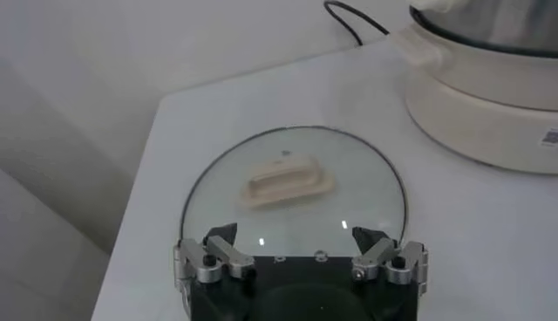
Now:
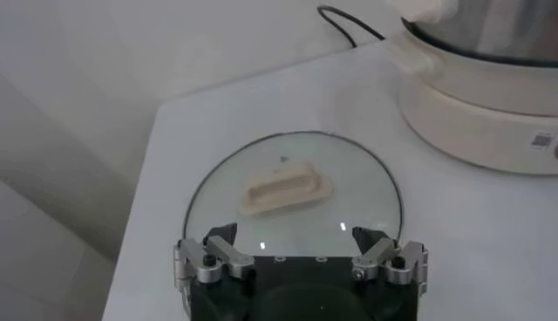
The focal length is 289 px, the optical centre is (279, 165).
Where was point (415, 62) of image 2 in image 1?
[423, 54]
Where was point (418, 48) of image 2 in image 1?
[427, 40]
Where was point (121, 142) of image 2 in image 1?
[122, 135]
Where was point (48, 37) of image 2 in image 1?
[51, 26]
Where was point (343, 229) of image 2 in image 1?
[344, 227]
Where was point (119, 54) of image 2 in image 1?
[122, 45]
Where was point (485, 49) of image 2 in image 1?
[497, 39]
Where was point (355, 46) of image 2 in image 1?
[360, 44]
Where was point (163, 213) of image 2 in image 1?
[161, 205]
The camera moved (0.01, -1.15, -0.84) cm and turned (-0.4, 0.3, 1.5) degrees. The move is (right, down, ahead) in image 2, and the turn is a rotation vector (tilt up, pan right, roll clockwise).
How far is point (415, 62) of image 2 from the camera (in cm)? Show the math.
Same point in image 1: (423, 54)
Lens distortion: small
With the camera's turn undone = (423, 54) rotated by (0.4, -0.3, -1.5) degrees = (419, 48)
Parallax in y = 48 - 62 = -14 px
Pixels from centre = 48 - 165 = -117 px
Depth = (focal length × move down - pixels from centre × move ahead) / parallax = (289 × (-1.15) - (-117) × (-0.84)) / (-14) = (-332.35 - 98.28) / (-14) = -430.63 / (-14) = 30.8 cm
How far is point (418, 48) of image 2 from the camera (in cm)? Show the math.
Same point in image 1: (427, 40)
Lens distortion: small
With the camera's turn undone = (427, 40) rotated by (0.4, -0.3, -1.5) degrees = (422, 34)
Parallax in y = 34 - 48 = -14 px
Pixels from centre = 34 - 165 = -131 px
Depth = (focal length × move down - pixels from centre × move ahead) / parallax = (289 × (-1.15) - (-131) × (-0.84)) / (-14) = (-332.35 - 110.04) / (-14) = -442.39 / (-14) = 31.6 cm
